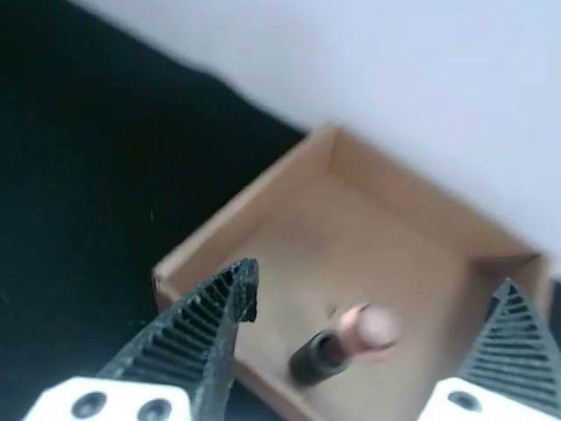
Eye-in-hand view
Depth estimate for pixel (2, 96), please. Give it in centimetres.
26.2 centimetres

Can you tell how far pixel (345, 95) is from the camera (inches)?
10.8 inches

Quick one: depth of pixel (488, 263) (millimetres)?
259 millimetres

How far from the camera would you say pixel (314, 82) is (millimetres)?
280 millimetres

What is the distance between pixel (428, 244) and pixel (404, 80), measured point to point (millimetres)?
108 millimetres

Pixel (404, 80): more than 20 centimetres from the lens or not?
yes

